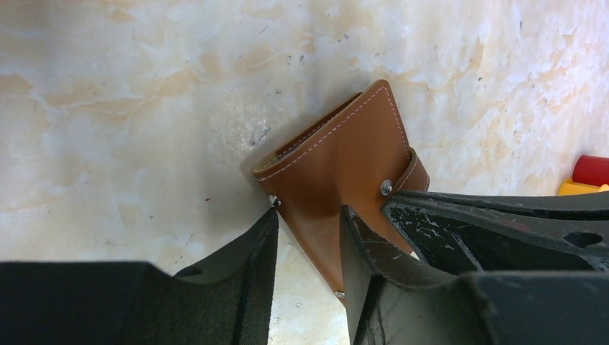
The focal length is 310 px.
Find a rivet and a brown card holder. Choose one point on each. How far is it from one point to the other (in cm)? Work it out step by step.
Rivet: at (386, 186), depth ~ 16.3 cm
Brown card holder: at (326, 172), depth ~ 14.4 cm
Difference in the image plane ~ 3.3 cm
Depth difference = 16.3 - 14.4 = 1.9 cm
Distance = sqrt(difference in the image plane**2 + depth difference**2) = sqrt(3.3**2 + 1.9**2) = 3.8 cm
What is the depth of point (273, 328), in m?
0.168
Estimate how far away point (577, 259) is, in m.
0.101
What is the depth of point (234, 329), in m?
0.063
